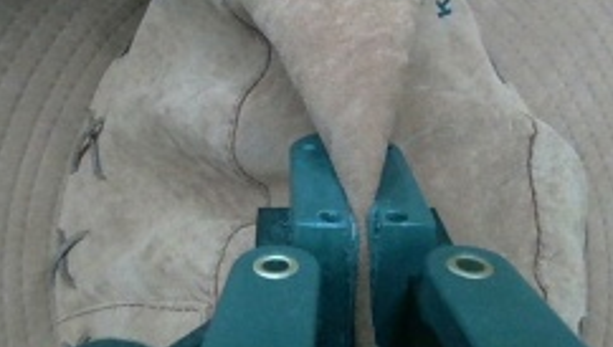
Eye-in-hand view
[INFO] the spot at (310, 163) distance from viewpoint (cm): 10.2
[INFO] distance between the spot at (310, 163) and the spot at (328, 239) (cm): 2.2
[INFO] est. distance the spot at (411, 234) to the spot at (381, 117) (cm): 2.4
[INFO] est. distance the spot at (335, 143) to the spot at (487, 312) (cm): 4.1
